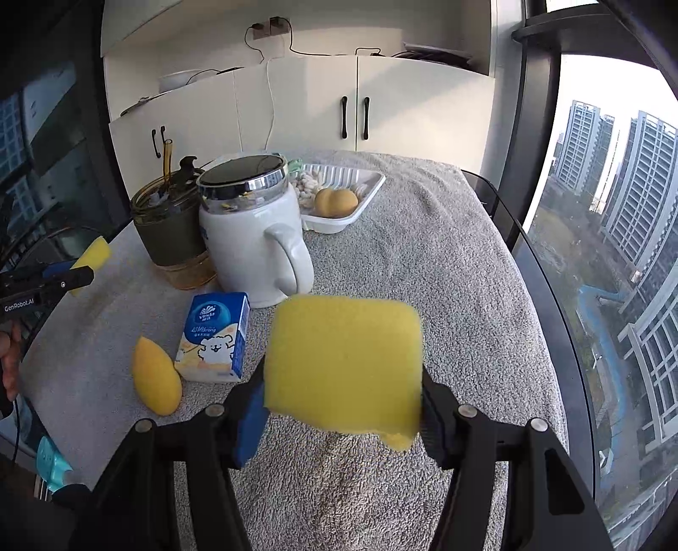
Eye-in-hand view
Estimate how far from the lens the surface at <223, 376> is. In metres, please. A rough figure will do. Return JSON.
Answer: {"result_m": 0.17}
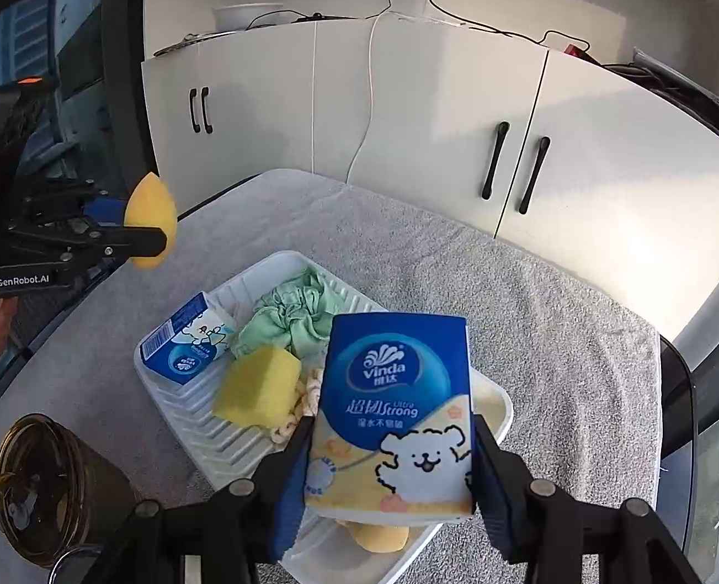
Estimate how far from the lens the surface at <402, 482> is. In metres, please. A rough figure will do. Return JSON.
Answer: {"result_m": 0.08}
